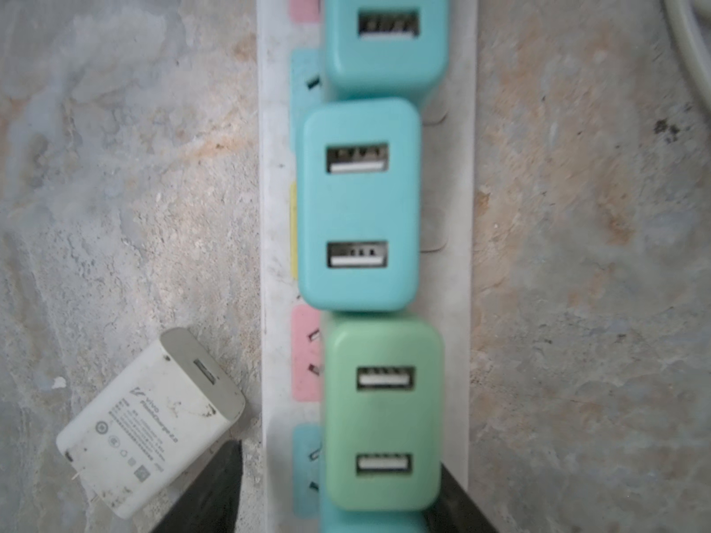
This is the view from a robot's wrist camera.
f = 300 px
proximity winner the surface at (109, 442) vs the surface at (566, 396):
the surface at (109, 442)
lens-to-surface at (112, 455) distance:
0.105 m
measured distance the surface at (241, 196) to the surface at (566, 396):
0.184 m
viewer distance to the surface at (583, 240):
0.161 m
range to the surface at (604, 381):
0.162 m
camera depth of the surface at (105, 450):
0.104 m
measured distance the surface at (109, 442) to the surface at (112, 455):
0.005 m
